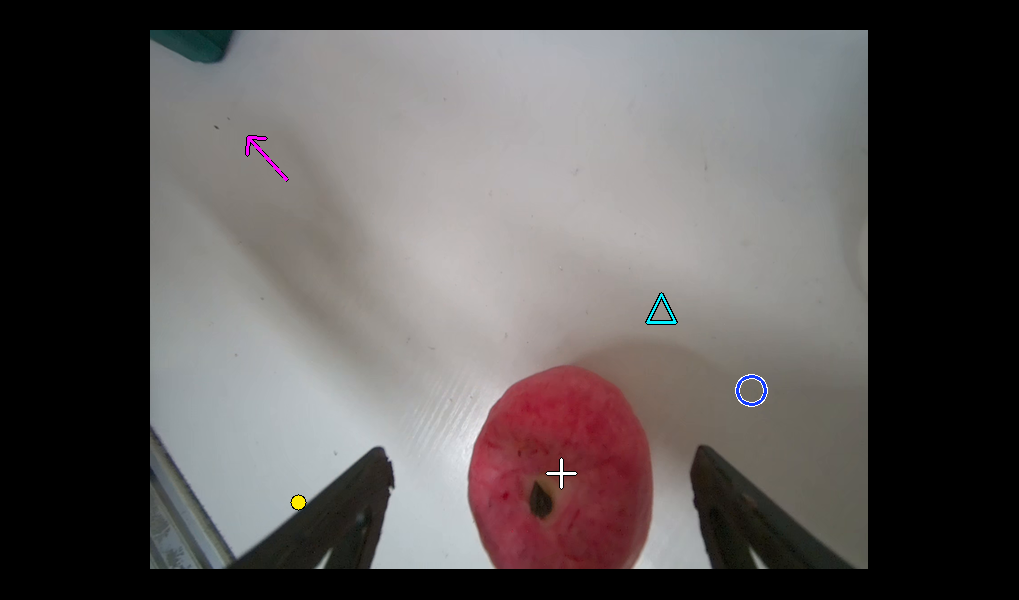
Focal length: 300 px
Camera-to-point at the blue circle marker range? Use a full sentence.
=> From where the picture was taken, the point at the blue circle marker is about 12.7 cm away.
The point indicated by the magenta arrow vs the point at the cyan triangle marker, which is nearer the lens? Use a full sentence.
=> Between the point at the cyan triangle marker and the point indicated by the magenta arrow, the nearer to the camera turns out to be the point at the cyan triangle marker.
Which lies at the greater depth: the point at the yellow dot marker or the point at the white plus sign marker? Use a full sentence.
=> Measured from the camera, the farther of the point at the yellow dot marker and the point at the white plus sign marker is the point at the yellow dot marker.
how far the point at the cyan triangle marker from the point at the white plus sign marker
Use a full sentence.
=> The vector from the point at the cyan triangle marker to the point at the white plus sign marker has a length of 8.9 cm.
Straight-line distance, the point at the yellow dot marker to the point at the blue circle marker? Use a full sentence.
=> Taking depth into account, the point at the yellow dot marker and the point at the blue circle marker are 26.8 cm apart.
